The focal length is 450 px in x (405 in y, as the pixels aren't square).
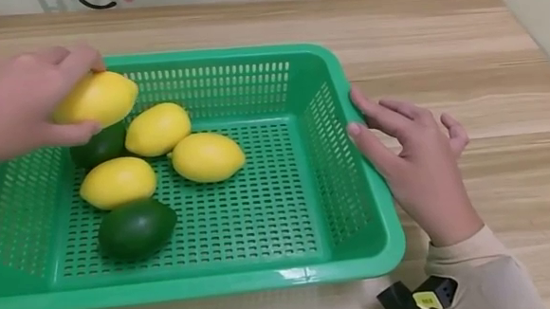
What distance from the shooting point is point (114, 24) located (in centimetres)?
62.9

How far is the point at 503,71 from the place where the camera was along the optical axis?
2.117ft

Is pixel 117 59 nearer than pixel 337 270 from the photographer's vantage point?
No

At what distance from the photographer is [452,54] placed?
0.649 m

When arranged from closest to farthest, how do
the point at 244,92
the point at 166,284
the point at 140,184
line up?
the point at 166,284
the point at 140,184
the point at 244,92

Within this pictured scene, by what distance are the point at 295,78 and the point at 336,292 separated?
24.5 centimetres

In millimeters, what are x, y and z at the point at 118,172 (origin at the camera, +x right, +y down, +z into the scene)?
(-158, 20, 455)

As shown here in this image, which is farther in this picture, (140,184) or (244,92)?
(244,92)

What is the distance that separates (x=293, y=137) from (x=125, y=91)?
221 mm

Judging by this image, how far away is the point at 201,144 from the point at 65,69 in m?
0.191

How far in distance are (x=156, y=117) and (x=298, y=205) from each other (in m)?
0.186

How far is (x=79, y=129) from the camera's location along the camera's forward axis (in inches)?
13.26

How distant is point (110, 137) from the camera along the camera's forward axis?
473mm

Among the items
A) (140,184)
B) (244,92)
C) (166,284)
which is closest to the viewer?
(166,284)

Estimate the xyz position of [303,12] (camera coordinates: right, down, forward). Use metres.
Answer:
(0.044, -0.242, 0.682)

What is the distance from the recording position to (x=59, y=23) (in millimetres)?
620

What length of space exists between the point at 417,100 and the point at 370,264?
0.300 m

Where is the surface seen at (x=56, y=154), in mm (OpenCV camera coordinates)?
(-240, 0, 485)

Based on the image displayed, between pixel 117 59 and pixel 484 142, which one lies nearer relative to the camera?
pixel 117 59

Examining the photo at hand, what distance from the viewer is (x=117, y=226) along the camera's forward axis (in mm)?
425

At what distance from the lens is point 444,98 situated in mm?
601

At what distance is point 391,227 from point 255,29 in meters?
0.393

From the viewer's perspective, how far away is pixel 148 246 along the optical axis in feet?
1.427
